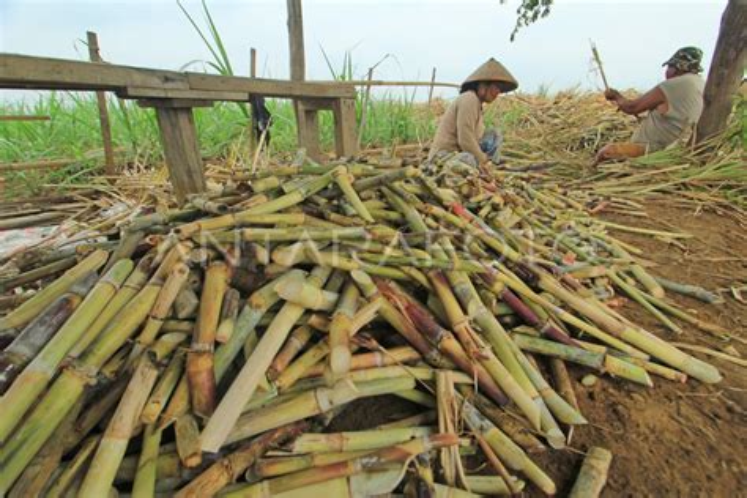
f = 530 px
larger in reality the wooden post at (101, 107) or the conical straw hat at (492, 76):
wooden post
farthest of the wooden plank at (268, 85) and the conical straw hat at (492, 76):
conical straw hat
